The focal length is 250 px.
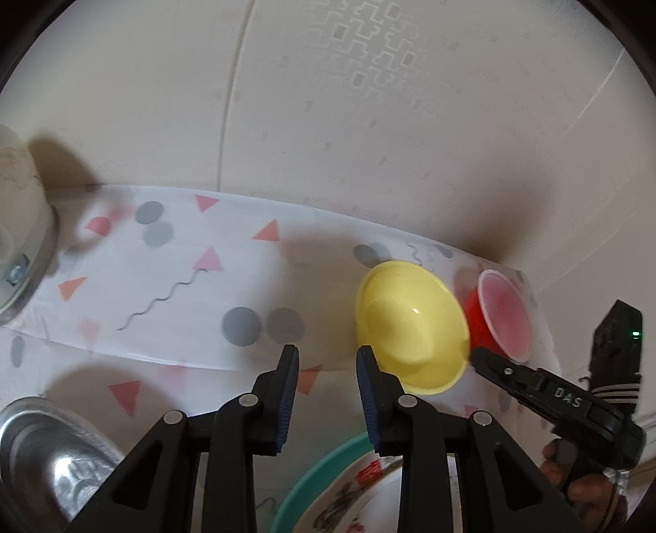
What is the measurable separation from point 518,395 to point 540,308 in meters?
0.375

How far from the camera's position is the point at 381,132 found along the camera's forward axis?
0.679 feet

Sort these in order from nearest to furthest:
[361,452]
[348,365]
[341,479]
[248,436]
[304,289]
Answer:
1. [248,436]
2. [341,479]
3. [361,452]
4. [348,365]
5. [304,289]

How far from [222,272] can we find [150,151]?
0.150m

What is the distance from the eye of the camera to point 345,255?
250 mm

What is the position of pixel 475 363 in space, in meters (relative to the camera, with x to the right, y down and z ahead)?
(0.122, 0.064, 0.172)

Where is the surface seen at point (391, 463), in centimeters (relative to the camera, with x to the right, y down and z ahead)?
(4.3, 11.6, 13.1)

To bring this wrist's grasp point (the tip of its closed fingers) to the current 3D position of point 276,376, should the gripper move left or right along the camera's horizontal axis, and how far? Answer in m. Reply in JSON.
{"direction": "left", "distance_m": 0.019}

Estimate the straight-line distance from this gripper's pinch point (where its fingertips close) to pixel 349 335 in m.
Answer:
0.079

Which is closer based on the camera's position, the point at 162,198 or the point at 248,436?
the point at 248,436

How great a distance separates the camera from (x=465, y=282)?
30.4 centimetres

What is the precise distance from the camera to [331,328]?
0.669 ft

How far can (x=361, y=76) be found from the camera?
15.4 centimetres

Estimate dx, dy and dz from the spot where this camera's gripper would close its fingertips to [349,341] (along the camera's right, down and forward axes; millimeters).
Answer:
(20, 11, 73)

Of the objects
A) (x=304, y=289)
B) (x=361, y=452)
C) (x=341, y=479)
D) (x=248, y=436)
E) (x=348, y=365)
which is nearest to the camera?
(x=248, y=436)

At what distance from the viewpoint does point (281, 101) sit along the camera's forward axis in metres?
0.168

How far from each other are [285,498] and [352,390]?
0.320ft

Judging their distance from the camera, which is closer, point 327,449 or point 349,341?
point 327,449

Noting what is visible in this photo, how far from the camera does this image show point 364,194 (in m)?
0.275

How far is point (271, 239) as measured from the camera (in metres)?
0.229

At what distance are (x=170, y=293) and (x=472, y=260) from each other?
0.388 metres

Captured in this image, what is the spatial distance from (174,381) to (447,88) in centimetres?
32.9

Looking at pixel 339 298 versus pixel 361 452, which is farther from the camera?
pixel 339 298

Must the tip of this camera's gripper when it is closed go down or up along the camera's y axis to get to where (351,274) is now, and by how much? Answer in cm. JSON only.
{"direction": "up", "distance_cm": 4.6}

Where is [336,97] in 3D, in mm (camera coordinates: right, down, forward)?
(9, -161, 171)

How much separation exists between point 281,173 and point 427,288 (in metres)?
0.184

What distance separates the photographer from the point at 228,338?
17.1 centimetres
